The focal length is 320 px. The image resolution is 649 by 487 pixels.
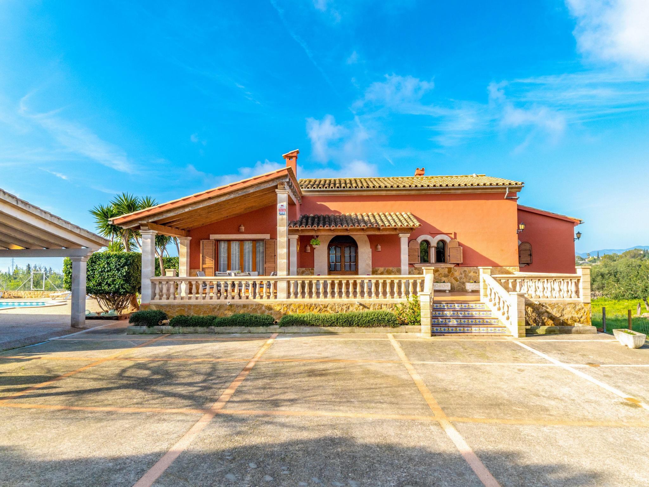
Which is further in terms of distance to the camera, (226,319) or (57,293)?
(57,293)

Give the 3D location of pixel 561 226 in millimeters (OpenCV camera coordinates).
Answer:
(11419, -833, 15508)

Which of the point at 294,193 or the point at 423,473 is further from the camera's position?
the point at 294,193

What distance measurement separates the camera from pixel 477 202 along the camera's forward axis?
1471cm

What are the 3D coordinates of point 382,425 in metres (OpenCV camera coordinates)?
(0.72, 2.25, 3.98)

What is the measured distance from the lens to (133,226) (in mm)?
10469

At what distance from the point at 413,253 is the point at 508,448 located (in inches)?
445

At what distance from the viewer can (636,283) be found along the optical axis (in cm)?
4216

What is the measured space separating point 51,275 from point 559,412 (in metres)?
65.1

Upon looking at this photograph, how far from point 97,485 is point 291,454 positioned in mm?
1735

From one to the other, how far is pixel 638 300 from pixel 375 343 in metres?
46.9

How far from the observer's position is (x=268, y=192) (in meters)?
11.6

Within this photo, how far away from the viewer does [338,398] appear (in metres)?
4.80

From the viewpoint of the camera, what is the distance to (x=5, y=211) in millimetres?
7887

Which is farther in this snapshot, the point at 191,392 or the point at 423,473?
the point at 191,392

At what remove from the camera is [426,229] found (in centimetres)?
1471

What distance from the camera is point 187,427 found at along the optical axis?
3912mm

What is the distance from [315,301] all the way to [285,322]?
1.17 meters

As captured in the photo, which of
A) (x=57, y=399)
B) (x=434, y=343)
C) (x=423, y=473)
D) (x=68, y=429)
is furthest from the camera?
(x=434, y=343)

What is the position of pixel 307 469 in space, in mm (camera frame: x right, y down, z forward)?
(-163, 2173, 3096)

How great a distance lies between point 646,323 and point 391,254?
37.7 ft

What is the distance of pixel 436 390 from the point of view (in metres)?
5.16

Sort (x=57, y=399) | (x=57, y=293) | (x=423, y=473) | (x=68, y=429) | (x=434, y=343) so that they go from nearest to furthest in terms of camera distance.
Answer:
(x=423, y=473) < (x=68, y=429) < (x=57, y=399) < (x=434, y=343) < (x=57, y=293)
